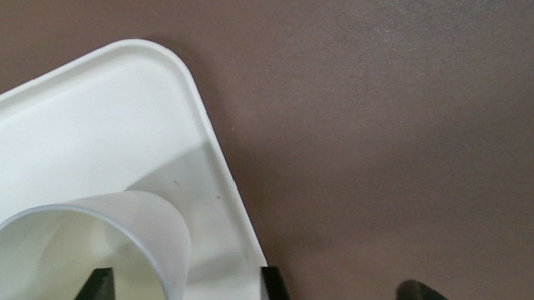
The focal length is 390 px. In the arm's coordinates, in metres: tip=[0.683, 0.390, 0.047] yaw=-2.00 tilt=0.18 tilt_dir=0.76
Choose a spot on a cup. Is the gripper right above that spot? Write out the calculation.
Cup: pixel (68, 240)
Spot straight below the gripper: (185, 283)
Error right in the image ≈ -0.061 m
Error up in the image ≈ 0.011 m
Image right, in the arm's axes = (cos(yaw), sin(yaw)) = (cos(-2.00), sin(-2.00)) = (-0.416, -0.909)
Image up, in the arm's axes = (-sin(yaw), cos(yaw)) = (0.909, -0.416)
Move = error right × image right + error up × image up = -0.061 × (-0.416, -0.909) + 0.011 × (0.909, -0.416) = (0.035, 0.051) m
Target = tip + move = (0.683, 0.390) + (0.035, 0.051) = (0.718, 0.441) m
Length of the move = √(0.035² + 0.051²) = 0.062 m
Lined up (within 0.02 m)? 0.062 ≥ 0.02, so no
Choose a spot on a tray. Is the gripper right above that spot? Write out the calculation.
Tray: pixel (87, 120)
Spot straight below the gripper: (185, 283)
Error right in the image ≈ -0.061 m
Error up in the image ≈ 0.069 m
Image right, in the arm's axes = (cos(yaw), sin(yaw)) = (cos(-2.00), sin(-2.00)) = (-0.416, -0.909)
Image up, in the arm's axes = (-sin(yaw), cos(yaw)) = (0.909, -0.416)
Move = error right × image right + error up × image up = -0.061 × (-0.416, -0.909) + 0.069 × (0.909, -0.416) = (0.088, 0.027) m
Target = tip + move = (0.683, 0.390) + (0.088, 0.027) = (0.771, 0.417) m
Length of the move = √(0.088² + 0.027²) = 0.092 m
Lined up (within 0.02 m)? 0.092 ≥ 0.02, so no
